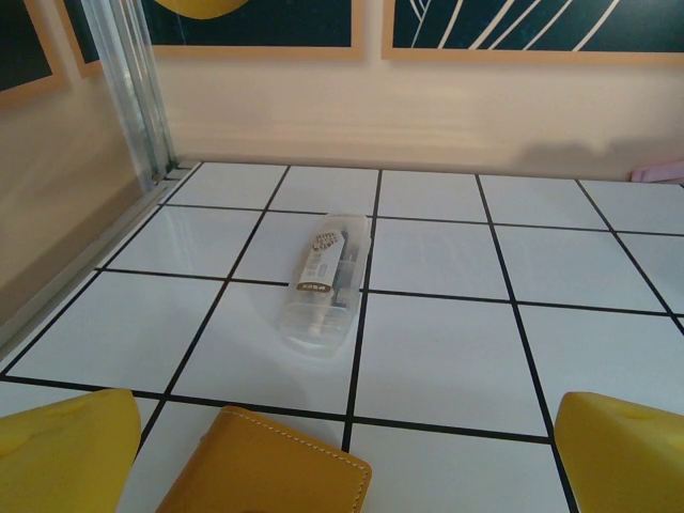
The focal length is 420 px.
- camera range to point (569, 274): 30.5 centimetres
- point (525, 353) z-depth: 24.7 centimetres
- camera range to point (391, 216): 37.4 centimetres
